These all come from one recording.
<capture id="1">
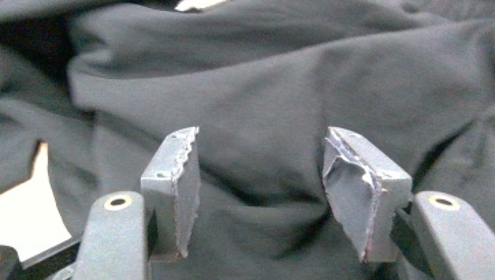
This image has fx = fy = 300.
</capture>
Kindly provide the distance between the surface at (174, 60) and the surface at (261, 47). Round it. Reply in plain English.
The 3D distance between the surface at (174, 60) and the surface at (261, 47) comes to 6 centimeters.
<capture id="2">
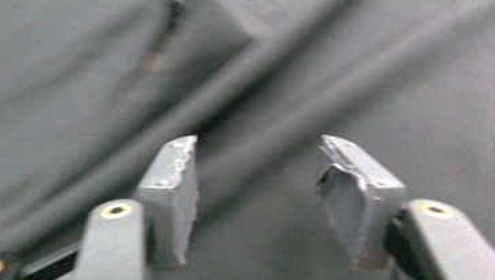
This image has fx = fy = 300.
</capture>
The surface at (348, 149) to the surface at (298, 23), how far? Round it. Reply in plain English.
Straight-line distance, the surface at (348, 149) to the surface at (298, 23): 13 centimeters.
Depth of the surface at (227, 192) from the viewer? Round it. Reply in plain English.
The camera sees the surface at (227, 192) at a depth of 15 centimeters.
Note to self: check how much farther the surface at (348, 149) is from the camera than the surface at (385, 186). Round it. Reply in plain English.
Behind the surface at (385, 186), at a greater camera distance, sits the surface at (348, 149), by 2 centimeters.
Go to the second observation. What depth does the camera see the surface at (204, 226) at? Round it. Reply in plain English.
The depth at the surface at (204, 226) is 14 centimeters.
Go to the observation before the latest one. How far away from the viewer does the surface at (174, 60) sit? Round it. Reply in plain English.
Along the camera's viewing axis, the surface at (174, 60) is 20 centimeters out.
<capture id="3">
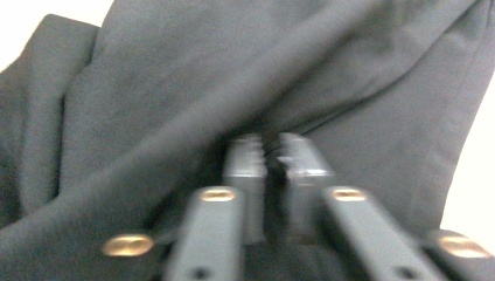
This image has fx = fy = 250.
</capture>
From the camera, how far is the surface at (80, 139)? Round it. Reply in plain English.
Relative to the camera, the surface at (80, 139) sits at a depth of 15 centimeters.
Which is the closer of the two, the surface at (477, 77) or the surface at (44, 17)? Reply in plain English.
From the camera's viewpoint, the closer of the surface at (477, 77) and the surface at (44, 17) is the surface at (477, 77).
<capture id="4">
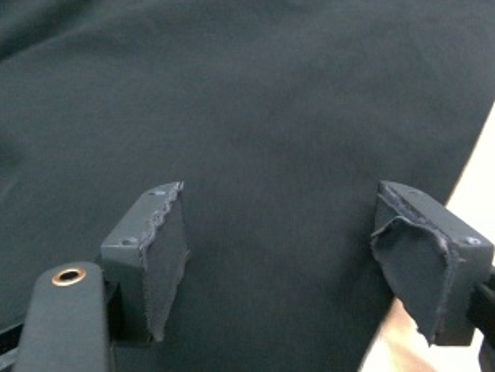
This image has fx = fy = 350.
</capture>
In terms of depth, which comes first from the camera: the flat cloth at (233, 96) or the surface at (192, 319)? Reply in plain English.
Out of the flat cloth at (233, 96) and the surface at (192, 319), closest to the camera is the surface at (192, 319).
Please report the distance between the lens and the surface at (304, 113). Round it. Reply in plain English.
The distance from the camera to the surface at (304, 113) is 15 centimeters.
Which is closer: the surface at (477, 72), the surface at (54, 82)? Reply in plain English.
Of the surface at (477, 72) and the surface at (54, 82), nearest the camera position is the surface at (477, 72).
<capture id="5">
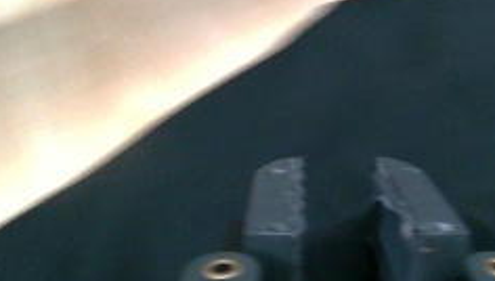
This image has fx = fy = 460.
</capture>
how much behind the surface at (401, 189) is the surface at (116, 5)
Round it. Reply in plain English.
Relative to the camera, the surface at (116, 5) is deeper than the surface at (401, 189) by 21 centimeters.
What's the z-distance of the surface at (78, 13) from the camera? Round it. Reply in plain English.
The distance between the lens and the surface at (78, 13) is 30 centimeters.
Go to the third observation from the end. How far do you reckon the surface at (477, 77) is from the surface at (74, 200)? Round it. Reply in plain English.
distance from the surface at (477, 77) to the surface at (74, 200) is roughly 22 centimeters
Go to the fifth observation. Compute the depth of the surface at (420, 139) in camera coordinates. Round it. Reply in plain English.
From where the picture was taken, the surface at (420, 139) is about 17 centimeters away.
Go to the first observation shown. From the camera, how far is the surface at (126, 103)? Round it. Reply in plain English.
Relative to the camera, the surface at (126, 103) sits at a depth of 19 centimeters.
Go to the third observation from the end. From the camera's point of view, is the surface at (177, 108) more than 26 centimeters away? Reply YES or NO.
NO
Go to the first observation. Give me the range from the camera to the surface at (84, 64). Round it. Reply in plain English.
The surface at (84, 64) appears at a camera distance of 21 centimeters.
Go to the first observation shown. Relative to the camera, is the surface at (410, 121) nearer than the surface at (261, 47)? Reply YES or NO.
YES
